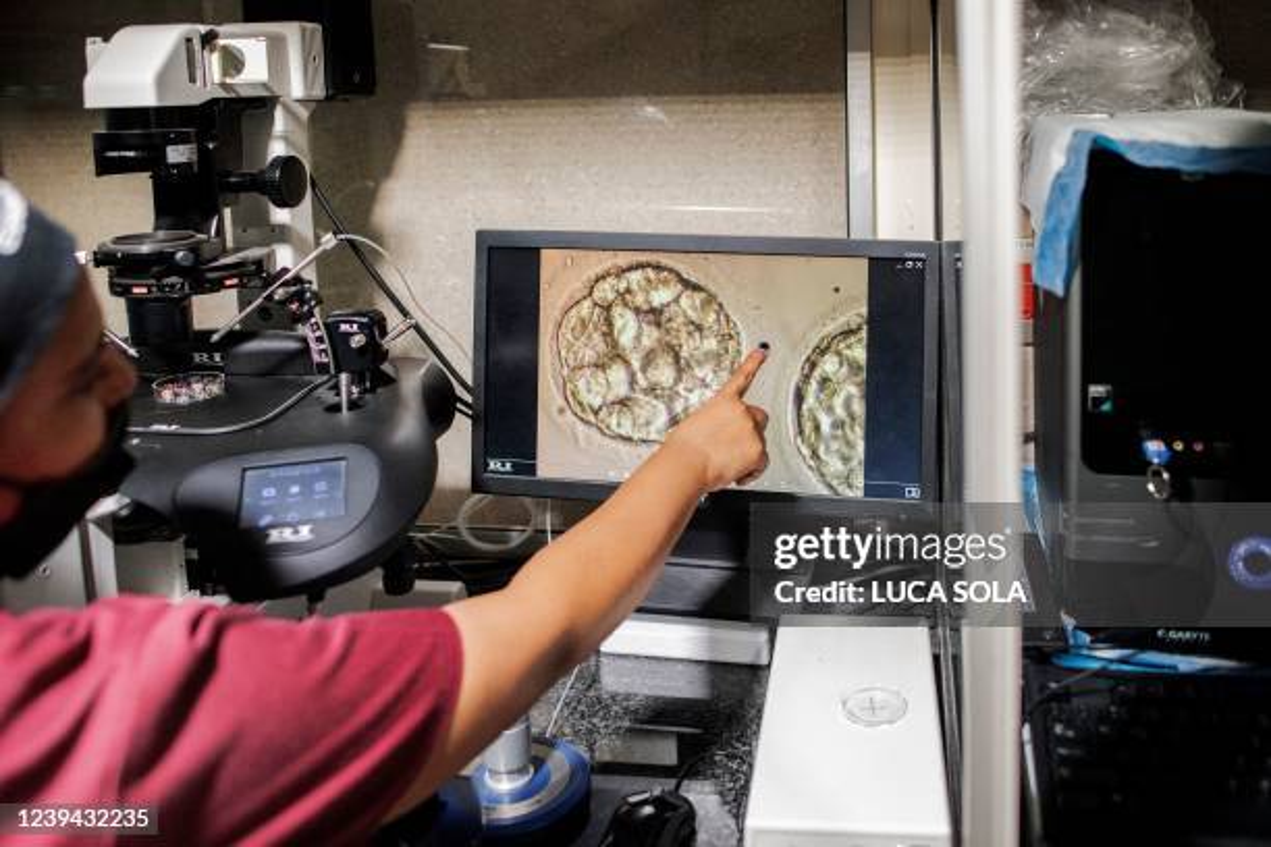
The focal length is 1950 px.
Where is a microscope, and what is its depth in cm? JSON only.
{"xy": [279, 370], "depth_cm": 205.6}
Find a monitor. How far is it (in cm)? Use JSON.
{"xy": [684, 339], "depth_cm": 205.4}
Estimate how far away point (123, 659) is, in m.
1.372
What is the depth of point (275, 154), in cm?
211.4
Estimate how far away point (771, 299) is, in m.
2.027
